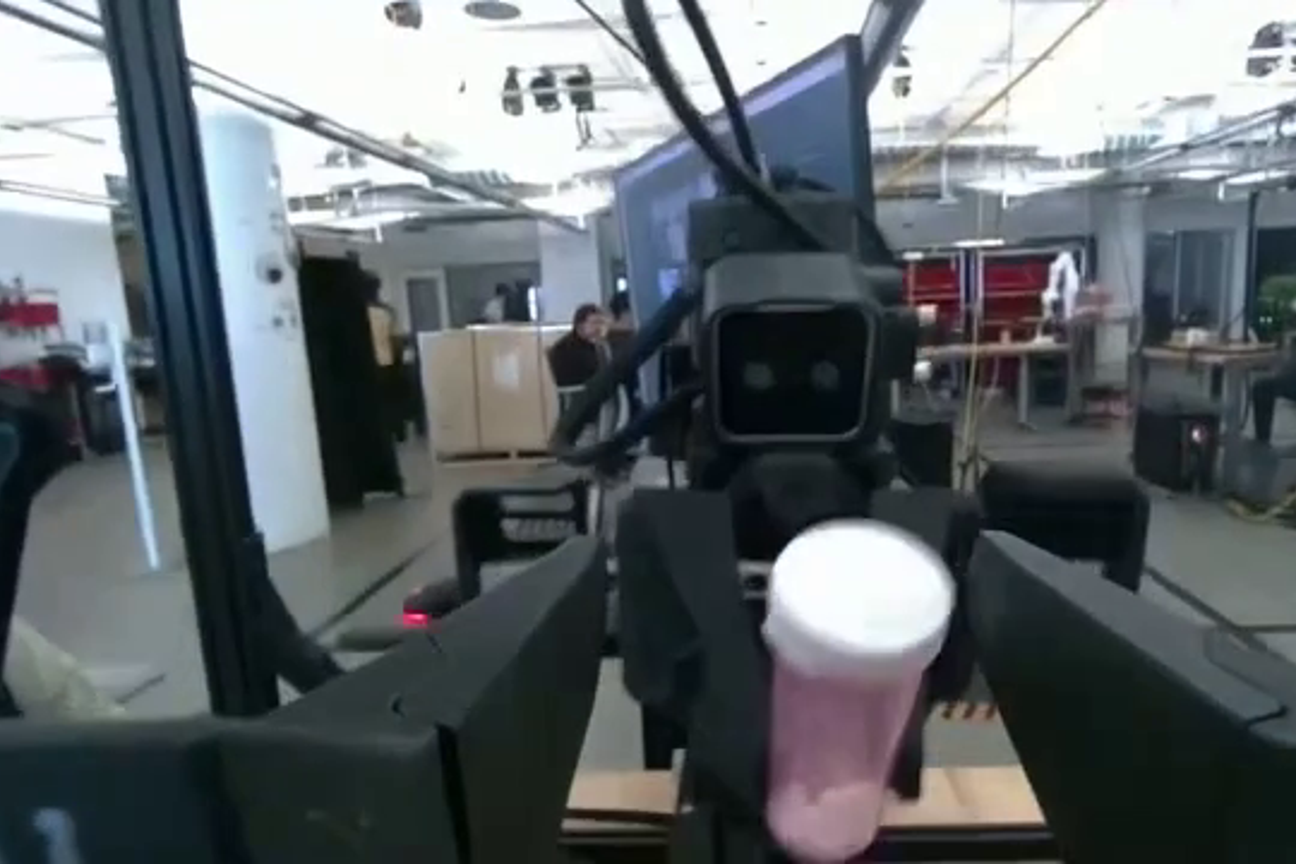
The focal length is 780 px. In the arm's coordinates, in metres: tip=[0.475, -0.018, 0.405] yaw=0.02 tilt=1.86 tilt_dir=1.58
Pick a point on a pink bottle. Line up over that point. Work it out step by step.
Pink bottle: at (862, 586)
Going straight down, the gripper lands at: (798, 606)
Offset right in the image ≈ 0.009 m
Offset up in the image ≈ 0.003 m
Image right, in the arm's axes = (cos(yaw), sin(yaw)) = (cos(0.02), sin(0.02)) = (1.000, 0.020)
Image up, in the arm's axes = (-sin(yaw), cos(yaw)) = (-0.020, 1.000)
Move = offset right × image right + offset up × image up = 0.009 × (1.000, 0.020) + 0.003 × (-0.020, 1.000) = (0.009, 0.003) m
Target = tip + move = (0.475, -0.018) + (0.009, 0.003) = (0.484, -0.015) m
Length of the move = √(0.009² + 0.003²) = 0.009 m
Lined up before moving (within 0.02 m)? 0.009 < 0.02, so yes
